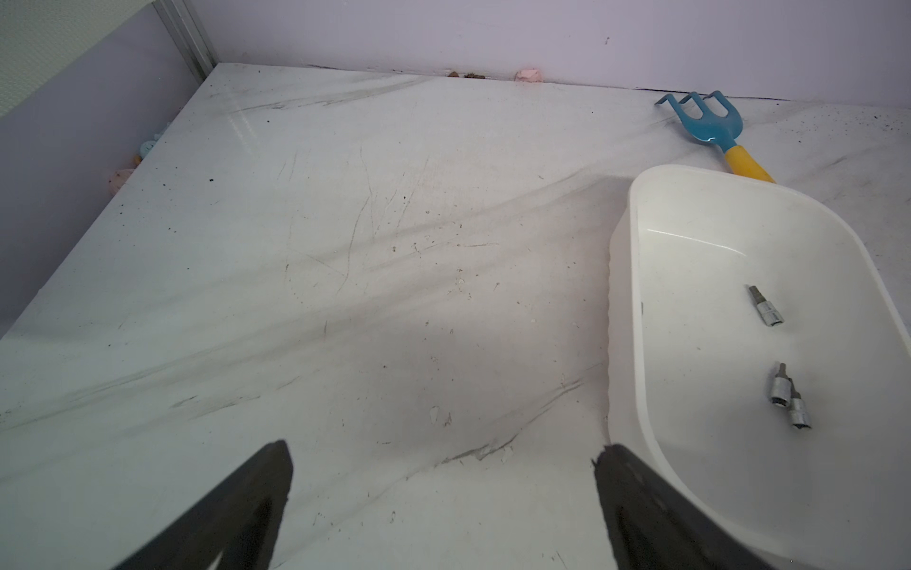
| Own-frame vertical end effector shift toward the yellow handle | up |
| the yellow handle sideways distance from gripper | 0.314 m right |
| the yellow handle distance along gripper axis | 0.295 m |
